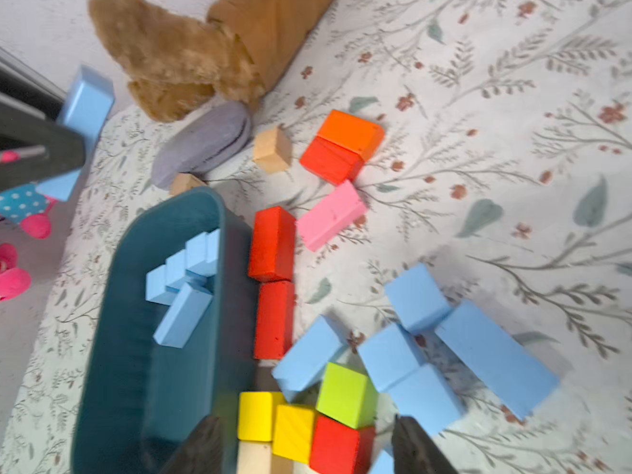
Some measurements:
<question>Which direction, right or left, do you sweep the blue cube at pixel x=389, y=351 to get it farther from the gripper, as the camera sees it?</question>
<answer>Right.</answer>
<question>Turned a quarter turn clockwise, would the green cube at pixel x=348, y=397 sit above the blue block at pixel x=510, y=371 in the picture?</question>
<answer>Yes.</answer>
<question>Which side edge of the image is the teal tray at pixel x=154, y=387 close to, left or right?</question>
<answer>Left.</answer>
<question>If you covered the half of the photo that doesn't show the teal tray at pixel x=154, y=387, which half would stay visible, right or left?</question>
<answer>Left.</answer>
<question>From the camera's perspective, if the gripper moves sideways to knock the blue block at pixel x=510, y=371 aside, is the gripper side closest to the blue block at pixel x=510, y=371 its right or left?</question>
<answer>Right.</answer>
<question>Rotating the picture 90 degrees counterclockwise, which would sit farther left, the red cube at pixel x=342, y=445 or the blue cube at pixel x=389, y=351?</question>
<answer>The blue cube.</answer>
